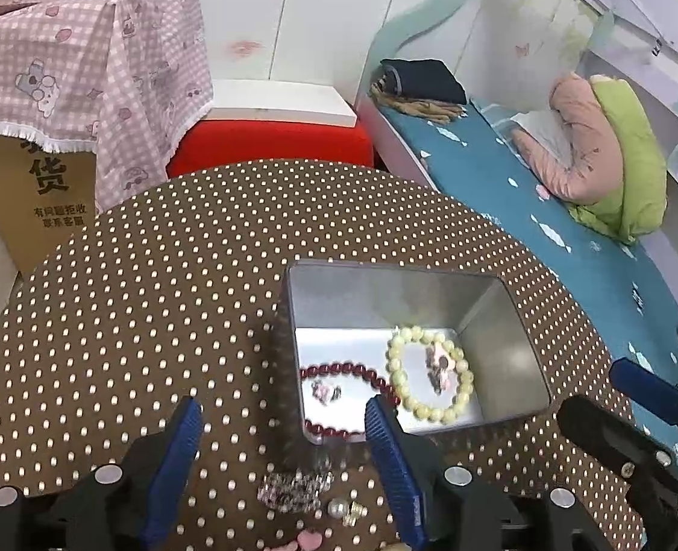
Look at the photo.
**Question:** What's the camera depth reading for the round polka-dot table at (139, 316)?
**Answer:** 222 millimetres

**Question:** Please compare the surface at (557, 216) and the open silver tin at (501, 352) and say which is nearer to the camera.
**Answer:** the open silver tin at (501, 352)

**Question:** What's the range from the camera to the blue cover at (525, 196)?
**Answer:** 1182 millimetres

**Question:** which is deeper the red stool at (272, 141) or the surface at (157, 371)
**Answer:** the red stool at (272, 141)

**Question:** Could you check which is nearer to the camera, the pink checked cloth at (73, 69) or the pearl earring at (342, 509)?
**Answer:** the pearl earring

